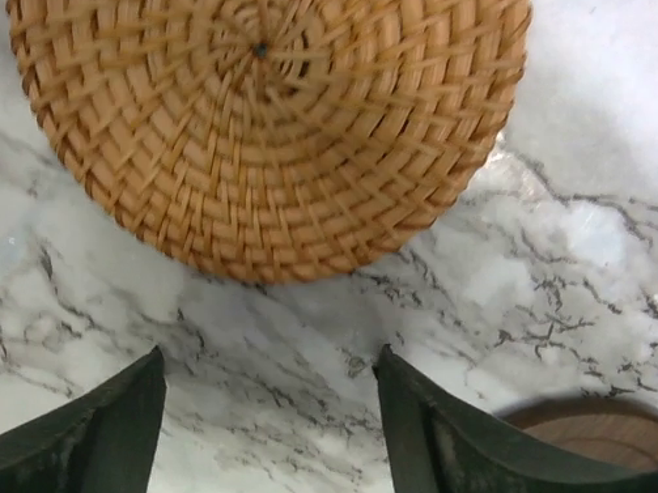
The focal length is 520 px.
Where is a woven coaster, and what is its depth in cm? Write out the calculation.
Location: (275, 130)
Edge pixels: (45, 131), (497, 131)
Apparent span = 497 - 45 = 452 px
Real span ≈ 10.2 cm
Distance = focal length * real span / apparent span = 520 * 10.2 / 452 = 11.7 cm
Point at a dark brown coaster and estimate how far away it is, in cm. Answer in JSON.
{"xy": [608, 430], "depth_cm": 15.2}
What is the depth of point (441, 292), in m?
0.139
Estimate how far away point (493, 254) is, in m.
0.133
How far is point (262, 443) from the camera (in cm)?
16.8
